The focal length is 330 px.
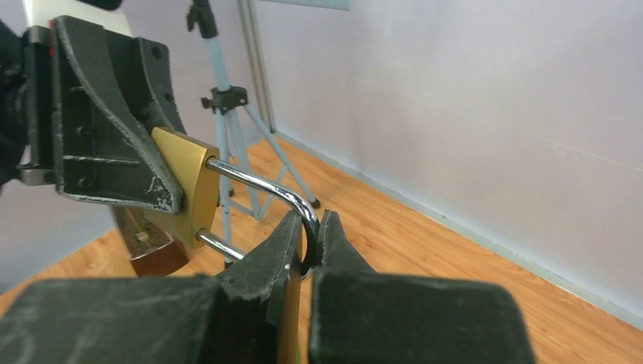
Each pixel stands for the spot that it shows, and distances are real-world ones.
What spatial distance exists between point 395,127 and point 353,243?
0.827ft

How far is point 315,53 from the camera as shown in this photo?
2.356 ft

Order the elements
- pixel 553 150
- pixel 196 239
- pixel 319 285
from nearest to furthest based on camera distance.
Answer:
1. pixel 319 285
2. pixel 196 239
3. pixel 553 150

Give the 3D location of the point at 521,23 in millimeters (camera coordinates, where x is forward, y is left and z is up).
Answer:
(431, -272, 209)

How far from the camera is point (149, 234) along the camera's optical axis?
572 mm

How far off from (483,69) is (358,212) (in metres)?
0.365

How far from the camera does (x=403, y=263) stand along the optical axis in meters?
0.610

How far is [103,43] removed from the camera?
0.181 metres

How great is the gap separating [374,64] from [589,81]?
33.6 centimetres

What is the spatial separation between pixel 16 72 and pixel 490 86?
0.548 m

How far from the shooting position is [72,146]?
0.587ft

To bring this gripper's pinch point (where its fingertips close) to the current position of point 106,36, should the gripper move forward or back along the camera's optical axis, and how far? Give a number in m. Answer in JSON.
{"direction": "forward", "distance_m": 0.041}

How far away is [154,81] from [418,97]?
49.5 centimetres

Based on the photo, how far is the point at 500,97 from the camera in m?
0.497

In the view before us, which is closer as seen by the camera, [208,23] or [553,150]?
[208,23]

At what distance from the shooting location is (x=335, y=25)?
0.642 metres

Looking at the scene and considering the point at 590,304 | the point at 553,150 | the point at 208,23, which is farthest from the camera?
the point at 590,304

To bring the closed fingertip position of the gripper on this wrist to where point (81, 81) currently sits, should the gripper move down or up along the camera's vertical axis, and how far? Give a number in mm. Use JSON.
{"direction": "up", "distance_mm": 69}

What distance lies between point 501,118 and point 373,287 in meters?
0.568

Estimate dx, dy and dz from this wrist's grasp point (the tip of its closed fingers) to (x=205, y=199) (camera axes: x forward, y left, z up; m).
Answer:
(0.019, 0.052, 0.008)

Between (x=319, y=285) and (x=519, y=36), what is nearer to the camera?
(x=319, y=285)

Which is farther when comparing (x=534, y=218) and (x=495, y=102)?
(x=534, y=218)

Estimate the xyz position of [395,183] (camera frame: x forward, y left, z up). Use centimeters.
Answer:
(75.7, -17.9, -0.9)

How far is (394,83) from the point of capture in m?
0.614

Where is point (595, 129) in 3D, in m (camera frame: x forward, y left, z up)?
(0.434, -0.374, 0.069)

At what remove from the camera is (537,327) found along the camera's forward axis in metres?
0.508

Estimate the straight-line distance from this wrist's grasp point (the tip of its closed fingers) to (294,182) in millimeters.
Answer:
652
